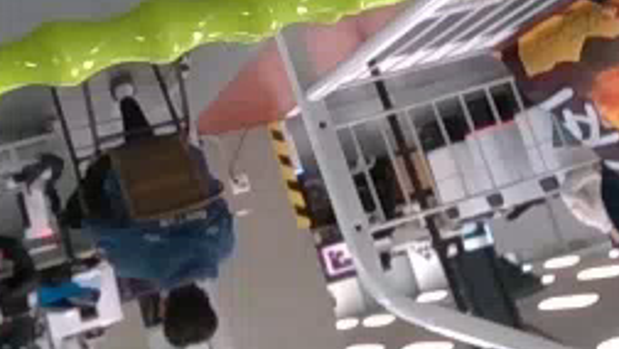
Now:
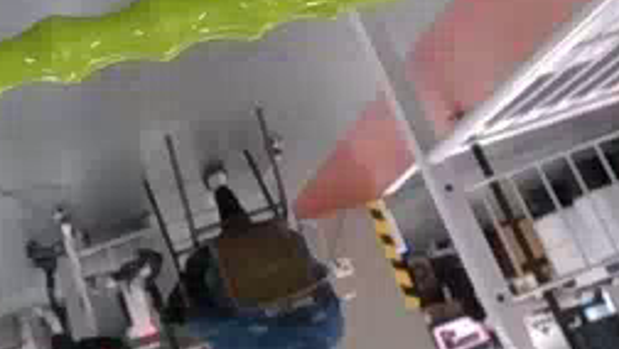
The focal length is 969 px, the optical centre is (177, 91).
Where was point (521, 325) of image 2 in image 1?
[385, 254]
